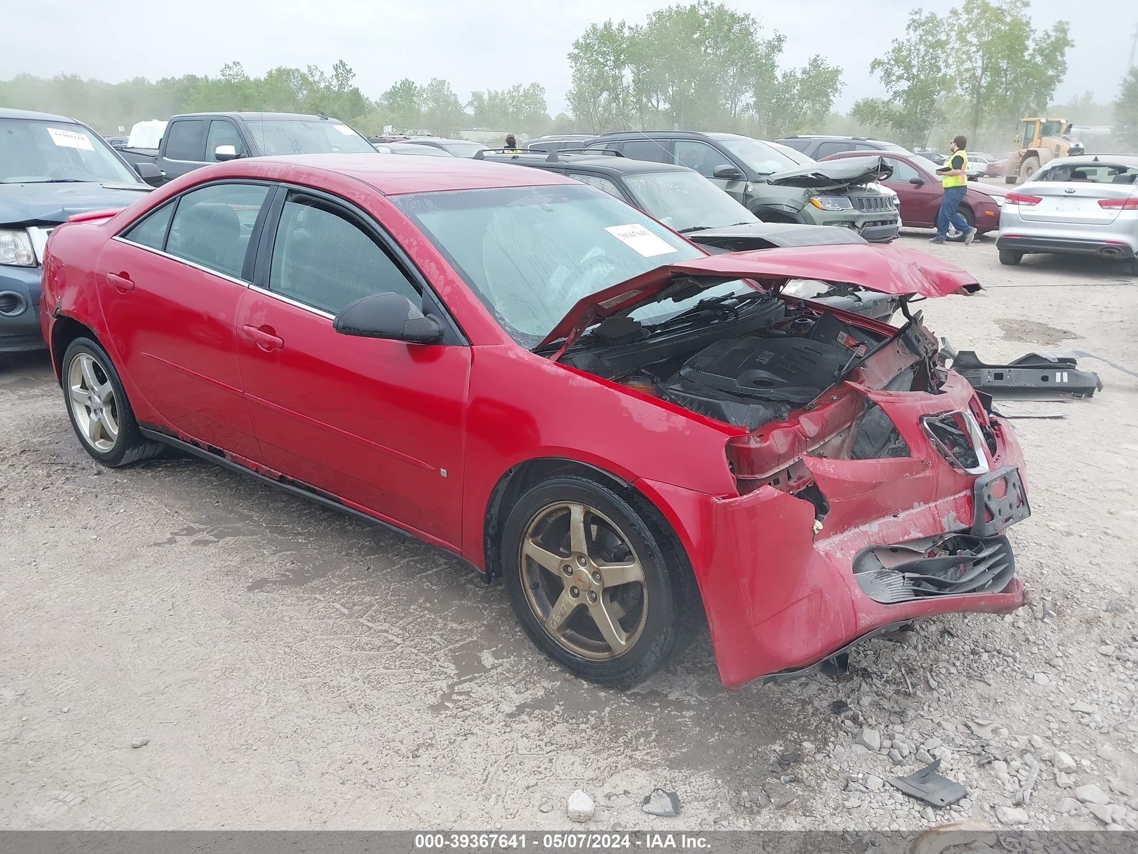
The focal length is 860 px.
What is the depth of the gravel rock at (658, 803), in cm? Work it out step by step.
Edge pixels: (642, 806), (680, 806)
Actual span ~ 10.7 cm
Span in the image = 680 - 642 = 38 px
Depth = focal length * actual span / span in the image = 860 * 10.7 / 38 = 242.2 cm
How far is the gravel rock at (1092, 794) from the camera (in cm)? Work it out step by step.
Edge pixels: (1074, 793), (1108, 796)
Actual span ~ 9.6 cm
Span in the image = sqrt((1108 - 1074)**2 + (796 - 793)**2) = 34 px
Depth = focal length * actual span / span in the image = 860 * 9.6 / 34 = 242.8 cm
